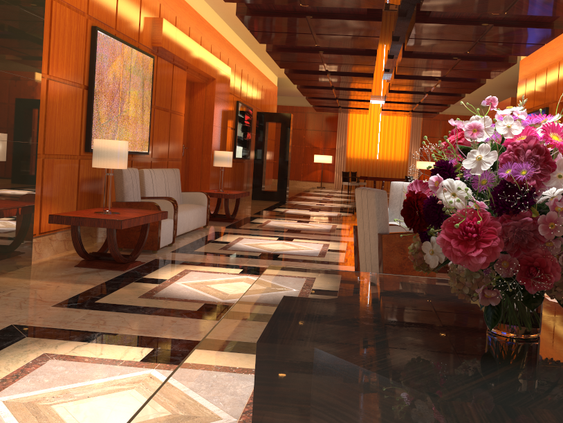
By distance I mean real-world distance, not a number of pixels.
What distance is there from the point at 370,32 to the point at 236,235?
381 cm

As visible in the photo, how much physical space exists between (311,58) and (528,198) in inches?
447

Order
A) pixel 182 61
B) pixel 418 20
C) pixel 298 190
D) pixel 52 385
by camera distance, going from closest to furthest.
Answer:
pixel 52 385, pixel 418 20, pixel 182 61, pixel 298 190

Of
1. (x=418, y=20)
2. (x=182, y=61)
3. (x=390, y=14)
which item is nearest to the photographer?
(x=418, y=20)

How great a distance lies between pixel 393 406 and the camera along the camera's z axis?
3.70 feet

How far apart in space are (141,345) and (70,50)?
404 centimetres

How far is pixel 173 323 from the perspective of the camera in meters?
4.35

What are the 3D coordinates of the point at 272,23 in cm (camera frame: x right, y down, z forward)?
(-14, -291, 939)

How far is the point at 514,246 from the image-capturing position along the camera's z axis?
1433mm

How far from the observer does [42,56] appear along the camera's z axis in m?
5.97

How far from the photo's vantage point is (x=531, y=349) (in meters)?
1.53

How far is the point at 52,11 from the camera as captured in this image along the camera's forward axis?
618 centimetres

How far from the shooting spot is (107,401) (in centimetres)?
296

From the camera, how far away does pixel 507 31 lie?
8771 millimetres

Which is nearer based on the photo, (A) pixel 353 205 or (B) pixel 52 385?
(B) pixel 52 385

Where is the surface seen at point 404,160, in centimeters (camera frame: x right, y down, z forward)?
(567, -236, 2801)

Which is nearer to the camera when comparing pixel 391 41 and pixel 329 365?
pixel 329 365

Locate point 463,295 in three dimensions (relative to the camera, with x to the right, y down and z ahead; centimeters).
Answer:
(46, 21, 154)

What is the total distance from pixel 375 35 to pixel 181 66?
340 centimetres

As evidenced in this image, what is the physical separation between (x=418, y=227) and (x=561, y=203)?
38 cm

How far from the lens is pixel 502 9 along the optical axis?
760cm

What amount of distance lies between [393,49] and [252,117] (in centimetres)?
439

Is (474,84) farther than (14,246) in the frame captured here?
Yes
